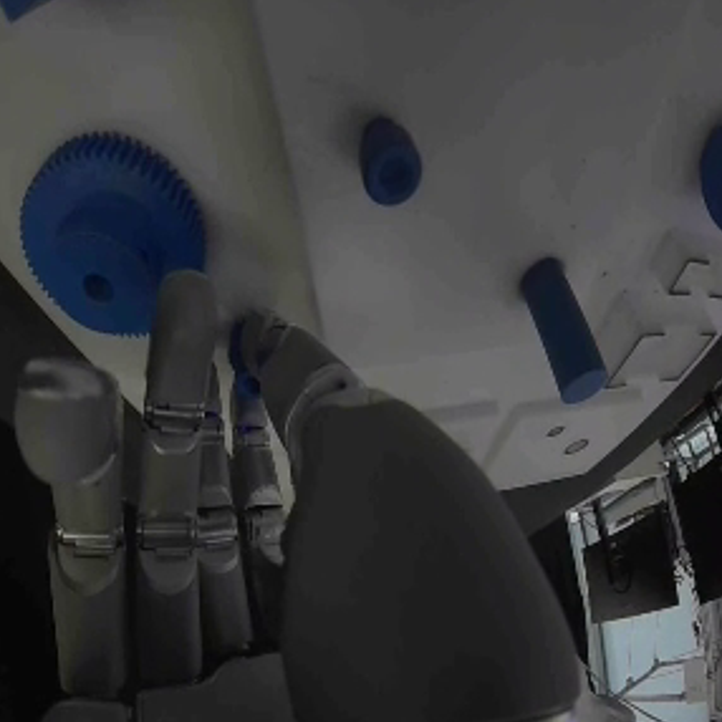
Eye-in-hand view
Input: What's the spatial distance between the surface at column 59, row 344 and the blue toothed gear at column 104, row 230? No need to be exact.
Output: 86 mm
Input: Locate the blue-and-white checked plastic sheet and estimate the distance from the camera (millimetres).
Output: I can't find the blue-and-white checked plastic sheet in this picture.
